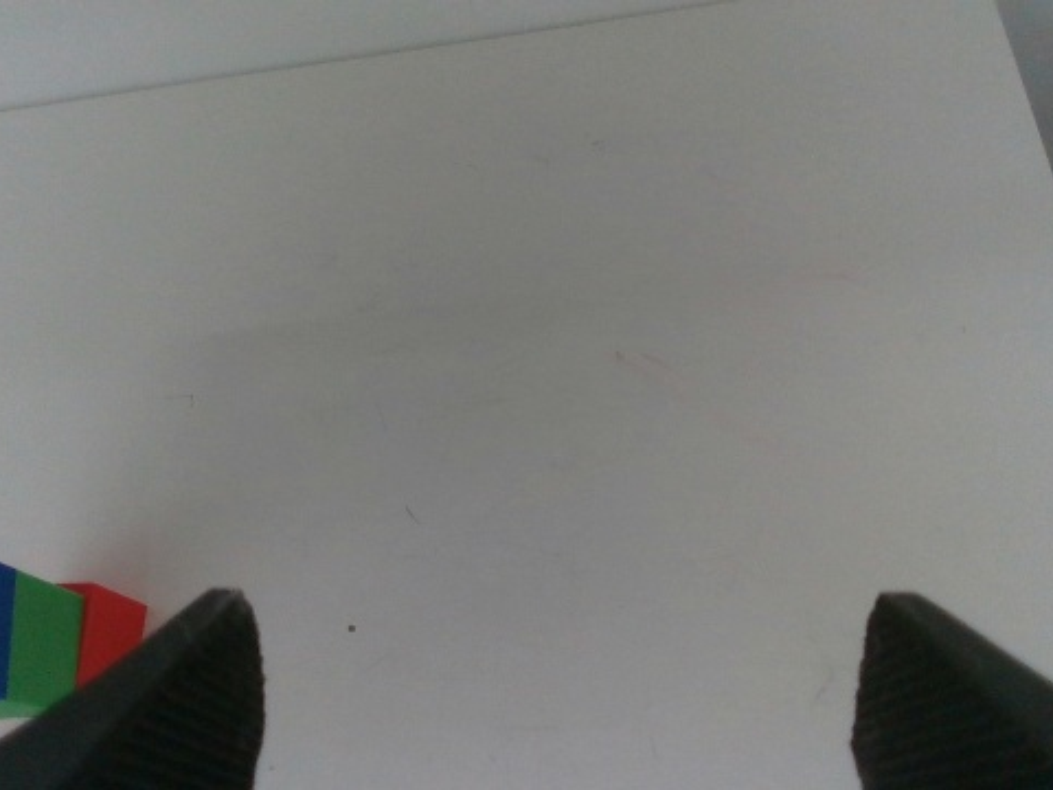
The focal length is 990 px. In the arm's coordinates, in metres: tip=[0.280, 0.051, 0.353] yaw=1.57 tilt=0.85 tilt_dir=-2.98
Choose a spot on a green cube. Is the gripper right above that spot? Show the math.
Green cube: pixel (47, 635)
Going straight down, the gripper lands: below the image
Offset right in the image ≈ -0.242 m
Offset up in the image ≈ 0.071 m
Image right, in the arm's axes = (cos(yaw), sin(yaw)) = (cos(1.57), sin(1.57)) = (0.001, 1.000)
Image up, in the arm's axes = (-sin(yaw), cos(yaw)) = (-1.000, 0.001)
Move = offset right * image right + offset up * image up = -0.242 * (0.001, 1.000) + 0.071 * (-1.000, 0.001) = (-0.071, -0.242) m
Target = tip + move = (0.280, 0.051) + (-0.071, -0.242) = (0.209, -0.191) m
Length of the move = sqrt((-0.071)^2 + (-0.242)^2) = 0.252 m
Lined up (within 0.02 m)? 0.252 >= 0.02, so no
